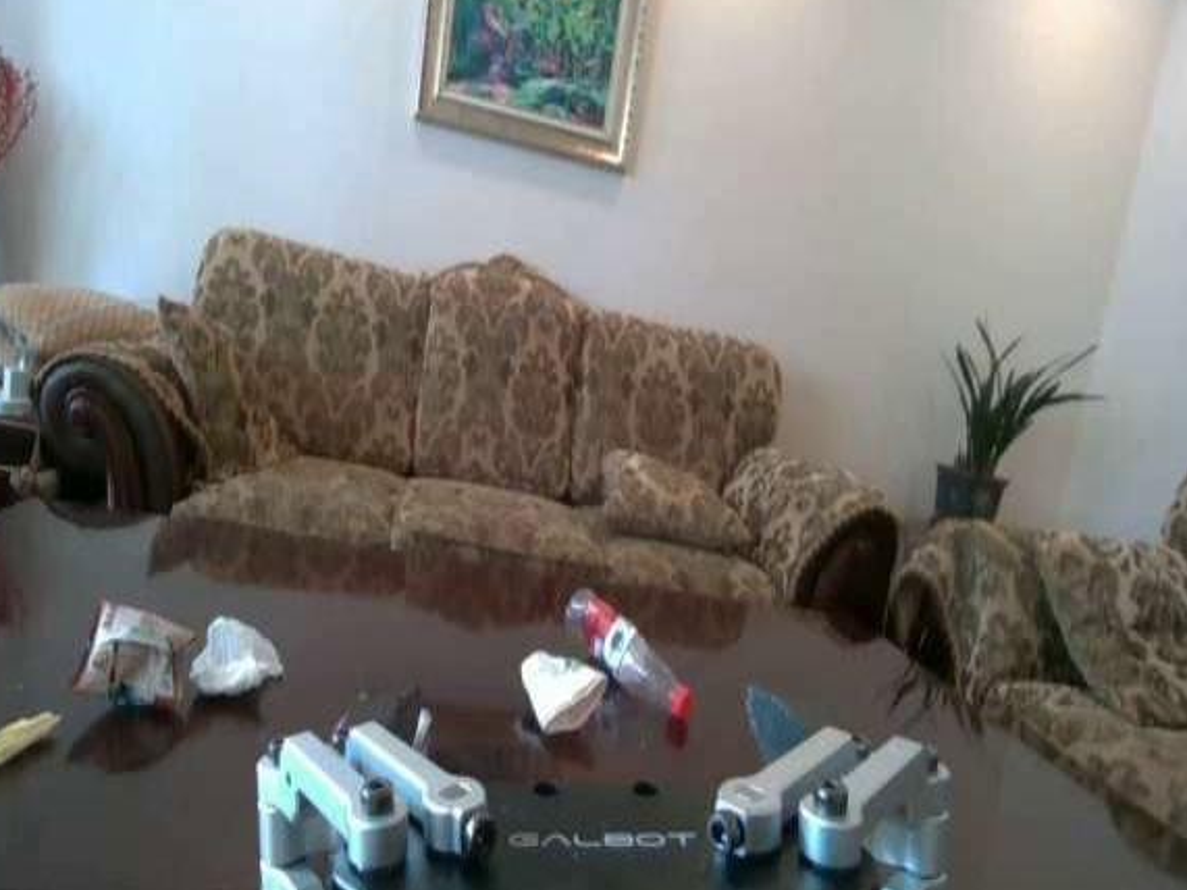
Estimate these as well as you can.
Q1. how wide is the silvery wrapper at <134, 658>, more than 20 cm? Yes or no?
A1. No.

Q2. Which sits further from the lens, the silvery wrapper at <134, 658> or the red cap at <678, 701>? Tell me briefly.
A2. The red cap is the farther one.

